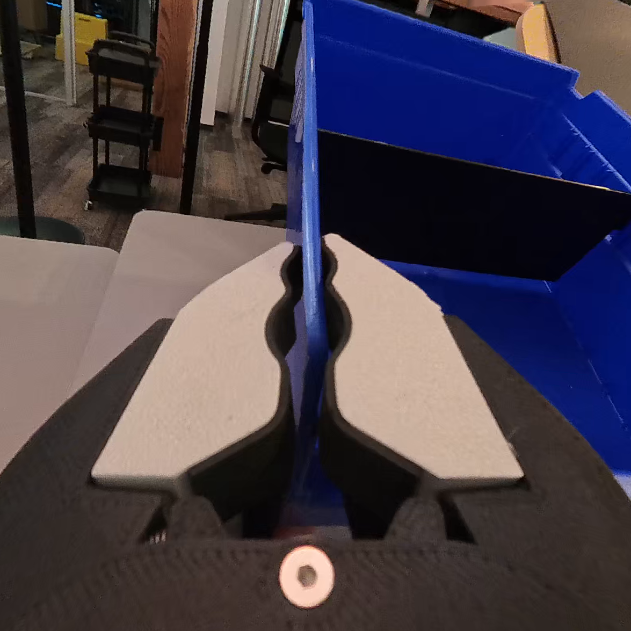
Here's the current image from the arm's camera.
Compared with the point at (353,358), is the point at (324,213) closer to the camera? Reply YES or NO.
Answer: NO
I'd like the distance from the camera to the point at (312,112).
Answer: About 16.4 centimetres
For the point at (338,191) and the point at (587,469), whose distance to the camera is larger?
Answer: The point at (338,191)
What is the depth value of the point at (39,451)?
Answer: About 6.8 centimetres
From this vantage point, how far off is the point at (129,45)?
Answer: About 174.4 centimetres
